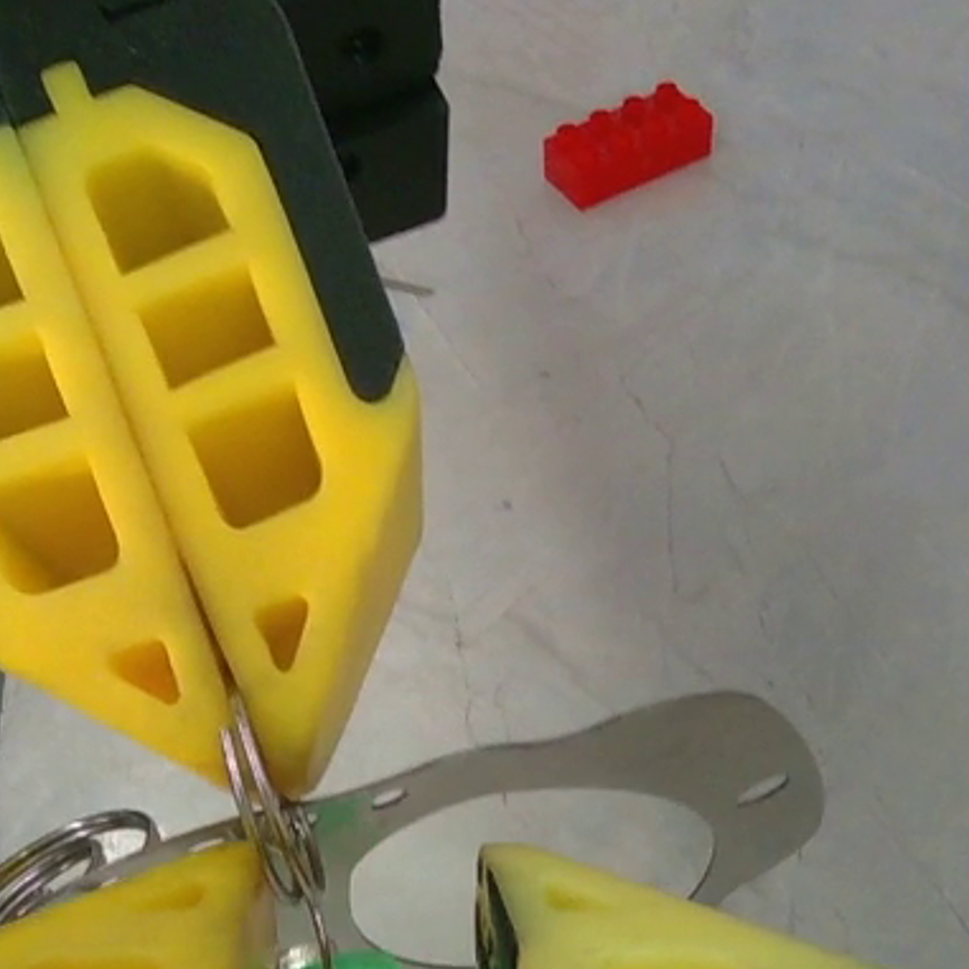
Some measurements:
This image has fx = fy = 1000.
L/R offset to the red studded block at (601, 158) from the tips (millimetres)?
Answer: 96 right
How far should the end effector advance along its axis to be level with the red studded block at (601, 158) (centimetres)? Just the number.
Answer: 36.3
